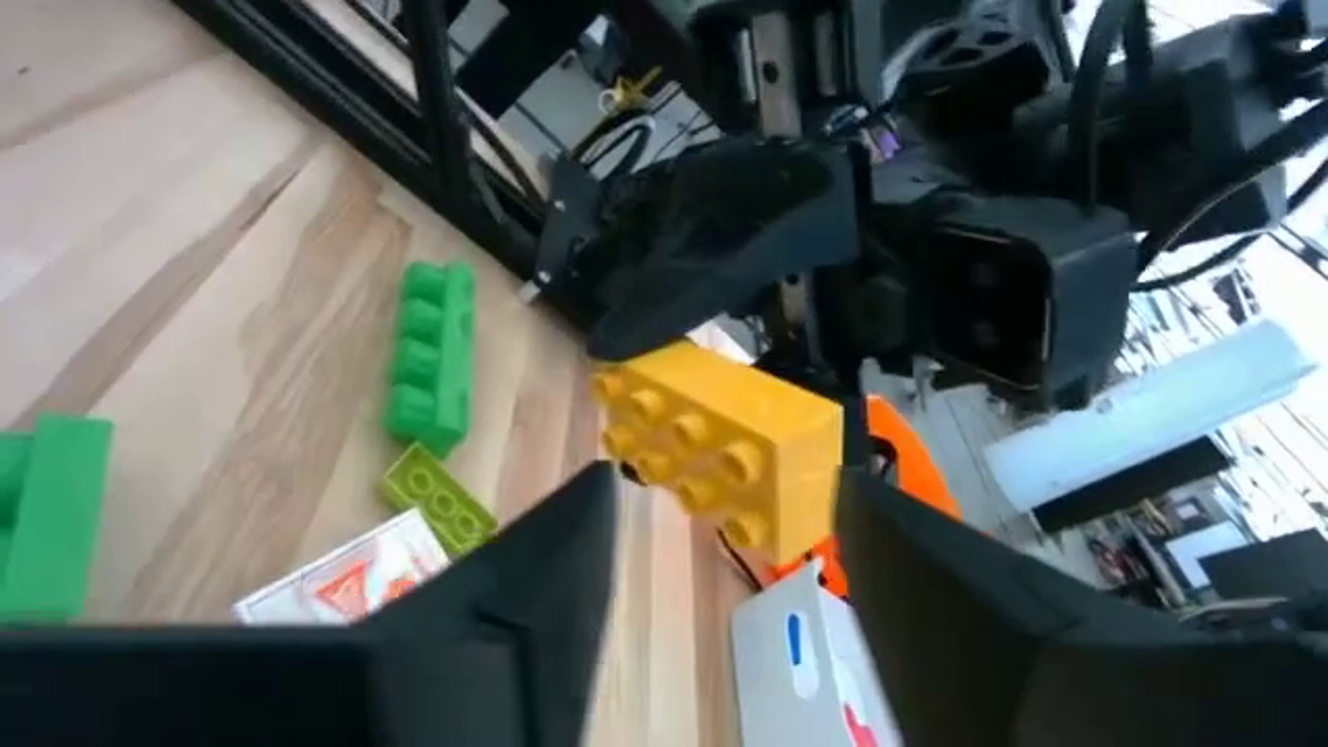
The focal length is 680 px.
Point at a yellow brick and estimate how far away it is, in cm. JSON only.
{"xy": [716, 438], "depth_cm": 14.3}
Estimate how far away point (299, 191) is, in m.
0.391
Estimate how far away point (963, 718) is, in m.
0.070
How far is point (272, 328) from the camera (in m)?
0.331
